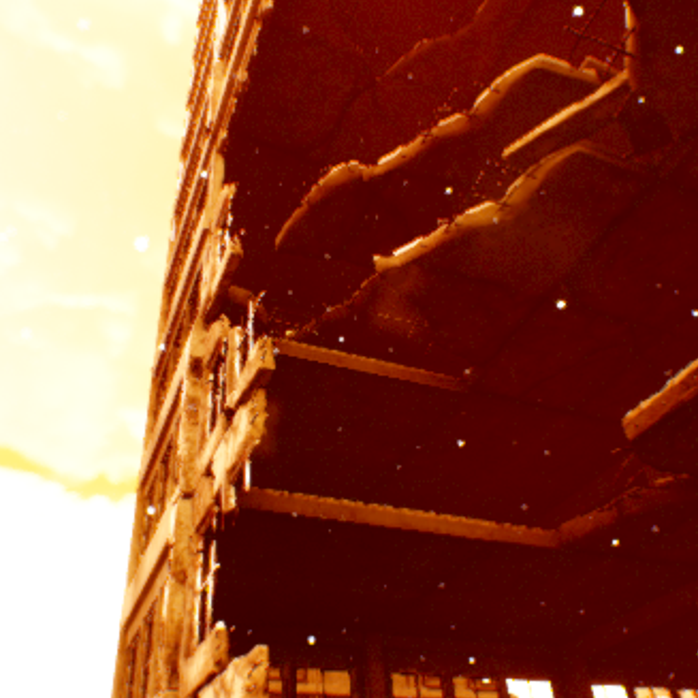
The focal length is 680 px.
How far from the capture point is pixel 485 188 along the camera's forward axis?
12748 mm

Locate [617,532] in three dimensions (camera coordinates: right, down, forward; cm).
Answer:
(434, 299, 1119)

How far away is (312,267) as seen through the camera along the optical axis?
18470 mm

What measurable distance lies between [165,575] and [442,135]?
27.2 ft

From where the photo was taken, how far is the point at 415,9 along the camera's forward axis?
16493mm

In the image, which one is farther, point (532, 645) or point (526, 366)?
point (532, 645)

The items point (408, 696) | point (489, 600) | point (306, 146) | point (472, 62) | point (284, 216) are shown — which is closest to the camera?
point (489, 600)

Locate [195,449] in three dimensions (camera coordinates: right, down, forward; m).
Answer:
(-2.22, 1.45, 9.67)

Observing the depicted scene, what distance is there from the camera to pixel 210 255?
1230 cm

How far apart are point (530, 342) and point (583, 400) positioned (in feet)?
7.82

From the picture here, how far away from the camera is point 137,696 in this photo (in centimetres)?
1034

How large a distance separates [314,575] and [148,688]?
3.22m

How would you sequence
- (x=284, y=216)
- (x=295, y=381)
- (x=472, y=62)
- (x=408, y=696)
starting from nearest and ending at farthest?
1. (x=295, y=381)
2. (x=472, y=62)
3. (x=284, y=216)
4. (x=408, y=696)

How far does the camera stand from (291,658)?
13.4m

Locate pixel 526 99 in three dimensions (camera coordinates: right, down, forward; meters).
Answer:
(2.77, -3.93, 11.06)

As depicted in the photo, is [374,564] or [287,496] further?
[374,564]

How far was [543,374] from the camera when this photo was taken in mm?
12793

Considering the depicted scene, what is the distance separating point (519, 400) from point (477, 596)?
3871 millimetres

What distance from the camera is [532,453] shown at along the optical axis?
49.3 feet

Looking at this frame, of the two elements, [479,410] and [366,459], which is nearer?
[479,410]

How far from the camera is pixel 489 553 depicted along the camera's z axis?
11553mm

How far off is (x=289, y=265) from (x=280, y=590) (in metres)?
9.02

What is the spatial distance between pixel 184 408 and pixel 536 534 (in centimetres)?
624
